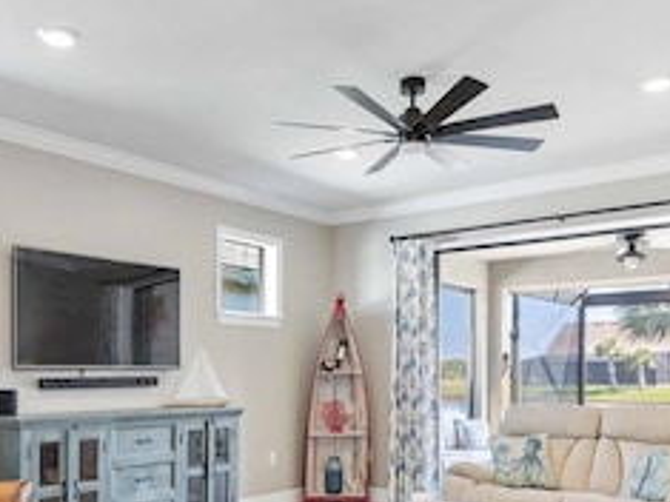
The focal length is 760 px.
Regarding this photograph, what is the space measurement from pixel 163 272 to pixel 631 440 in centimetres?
336

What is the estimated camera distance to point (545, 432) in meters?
5.06

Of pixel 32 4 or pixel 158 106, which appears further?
pixel 158 106

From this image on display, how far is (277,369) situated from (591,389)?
159 inches

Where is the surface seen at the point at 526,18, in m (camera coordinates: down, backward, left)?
(-0.94, -3.37, -0.80)

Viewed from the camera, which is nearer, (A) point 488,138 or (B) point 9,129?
(A) point 488,138

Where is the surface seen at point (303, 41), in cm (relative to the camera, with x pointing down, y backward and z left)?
(-90, -355, 15)

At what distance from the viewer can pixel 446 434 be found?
7676mm

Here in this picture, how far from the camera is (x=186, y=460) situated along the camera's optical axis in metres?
4.96

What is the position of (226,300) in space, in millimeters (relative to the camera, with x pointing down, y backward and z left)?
(443, -6160, 890)

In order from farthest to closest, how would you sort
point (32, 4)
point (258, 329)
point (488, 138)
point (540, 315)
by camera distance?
point (540, 315)
point (258, 329)
point (488, 138)
point (32, 4)

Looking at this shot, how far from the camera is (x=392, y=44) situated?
3.58 m

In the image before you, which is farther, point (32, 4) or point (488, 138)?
point (488, 138)

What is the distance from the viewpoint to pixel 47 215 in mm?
4854

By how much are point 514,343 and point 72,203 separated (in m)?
5.71

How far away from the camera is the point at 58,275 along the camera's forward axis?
4758mm

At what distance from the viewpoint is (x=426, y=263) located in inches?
252

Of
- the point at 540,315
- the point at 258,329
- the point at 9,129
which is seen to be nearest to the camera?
the point at 9,129

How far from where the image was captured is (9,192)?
4.67 metres

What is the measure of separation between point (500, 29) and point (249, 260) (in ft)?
11.4

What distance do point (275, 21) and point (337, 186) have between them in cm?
284

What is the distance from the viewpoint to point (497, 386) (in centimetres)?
890

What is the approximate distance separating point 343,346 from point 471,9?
154 inches
